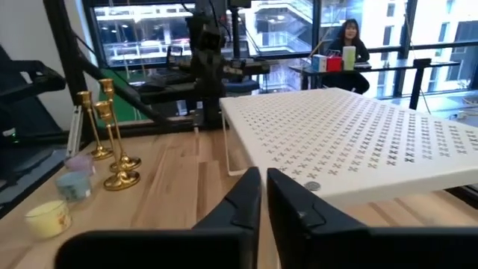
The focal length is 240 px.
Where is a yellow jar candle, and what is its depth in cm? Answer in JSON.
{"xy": [47, 219], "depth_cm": 33.4}
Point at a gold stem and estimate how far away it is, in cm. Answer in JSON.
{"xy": [97, 137], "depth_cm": 61.9}
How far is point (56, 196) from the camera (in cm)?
44.4
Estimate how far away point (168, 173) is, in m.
0.504
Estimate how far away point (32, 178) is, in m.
0.512
